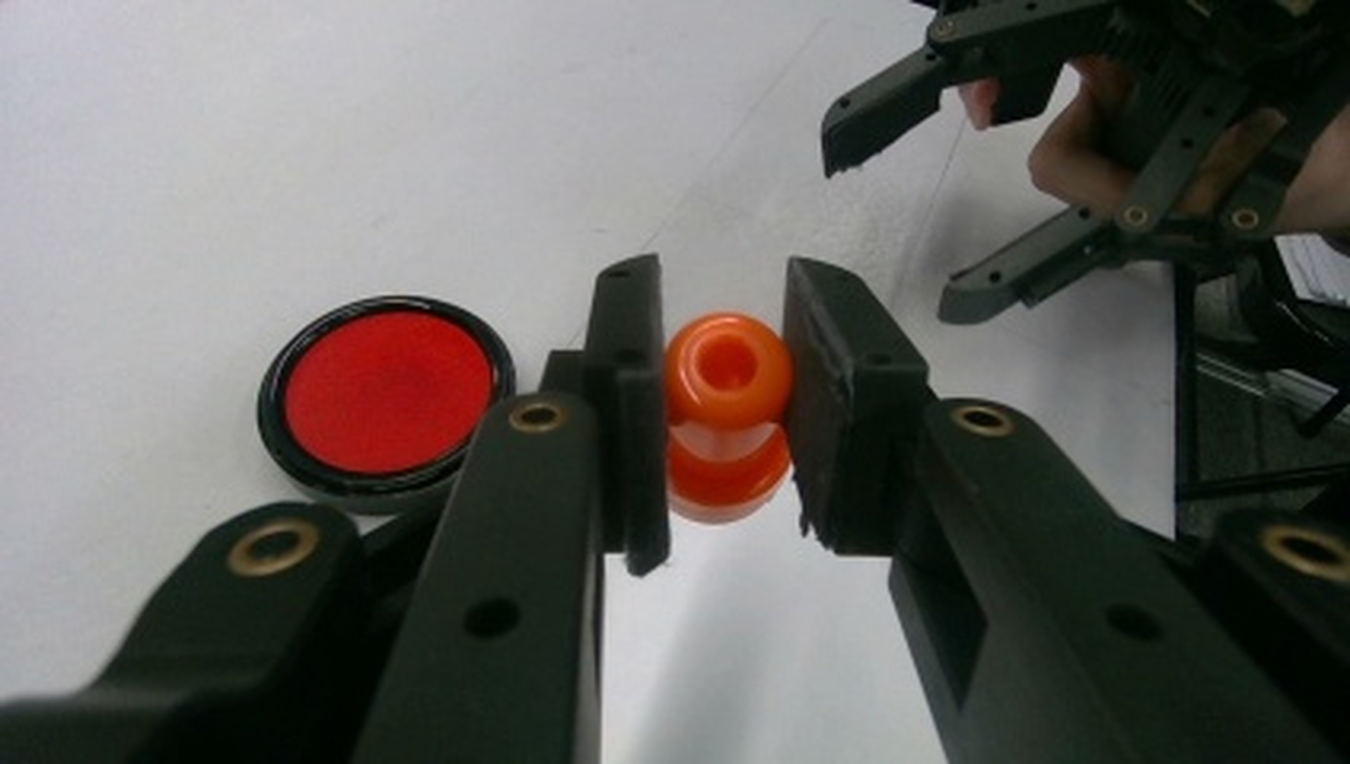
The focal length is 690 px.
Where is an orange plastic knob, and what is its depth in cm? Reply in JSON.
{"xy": [727, 361], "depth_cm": 10.4}
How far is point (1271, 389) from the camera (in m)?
1.245
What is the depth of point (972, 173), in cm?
32.0
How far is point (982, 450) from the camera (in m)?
0.072
